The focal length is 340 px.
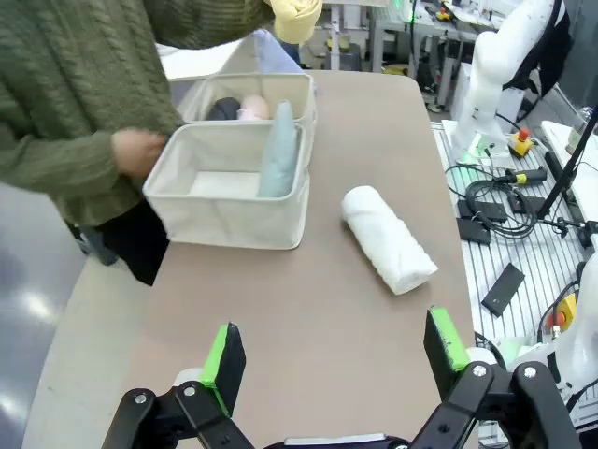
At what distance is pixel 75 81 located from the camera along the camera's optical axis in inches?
17.95

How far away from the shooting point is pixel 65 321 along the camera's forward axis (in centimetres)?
134.5

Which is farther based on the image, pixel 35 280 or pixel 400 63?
pixel 400 63

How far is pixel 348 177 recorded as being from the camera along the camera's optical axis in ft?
2.579

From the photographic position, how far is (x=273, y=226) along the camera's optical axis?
23.33 inches

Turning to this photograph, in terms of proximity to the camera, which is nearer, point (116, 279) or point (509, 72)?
point (509, 72)

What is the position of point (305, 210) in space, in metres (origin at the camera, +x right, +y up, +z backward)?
(0.027, 0.044, -0.689)

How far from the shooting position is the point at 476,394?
0.262 feet

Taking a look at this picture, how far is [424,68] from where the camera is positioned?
239.0 centimetres

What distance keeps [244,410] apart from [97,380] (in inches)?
44.83

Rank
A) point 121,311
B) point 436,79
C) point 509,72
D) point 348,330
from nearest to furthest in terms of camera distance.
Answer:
point 348,330 < point 509,72 < point 121,311 < point 436,79

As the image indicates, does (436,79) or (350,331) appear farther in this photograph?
(436,79)

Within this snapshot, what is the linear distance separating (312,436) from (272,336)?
0.175 m

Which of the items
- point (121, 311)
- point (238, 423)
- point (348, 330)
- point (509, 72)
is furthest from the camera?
point (121, 311)

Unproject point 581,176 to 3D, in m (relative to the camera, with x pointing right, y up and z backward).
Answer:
(1.134, 0.217, -0.969)

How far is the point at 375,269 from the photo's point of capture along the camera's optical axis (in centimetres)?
63.2

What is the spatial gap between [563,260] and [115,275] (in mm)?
1854

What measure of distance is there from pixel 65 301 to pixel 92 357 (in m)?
0.370

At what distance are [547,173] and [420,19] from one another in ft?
5.475

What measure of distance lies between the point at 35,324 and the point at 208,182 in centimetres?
141.2

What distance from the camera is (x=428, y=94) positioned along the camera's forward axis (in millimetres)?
2426

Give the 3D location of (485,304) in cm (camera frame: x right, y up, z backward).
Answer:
(48.0, -18.0, -73.6)

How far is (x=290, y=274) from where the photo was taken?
0.612 metres
